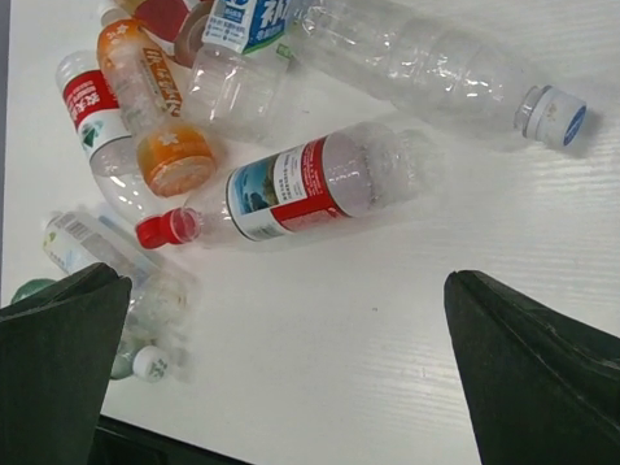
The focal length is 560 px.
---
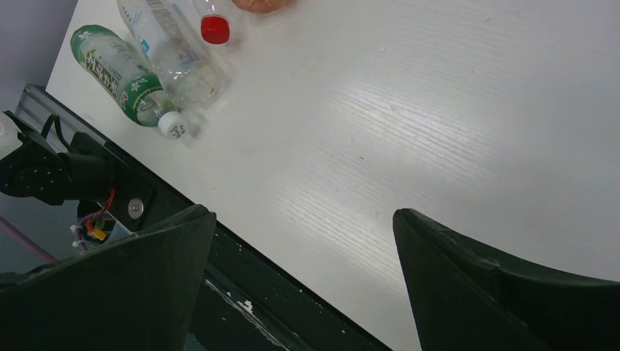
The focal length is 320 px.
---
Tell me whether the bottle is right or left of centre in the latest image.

left

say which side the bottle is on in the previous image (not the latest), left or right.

right

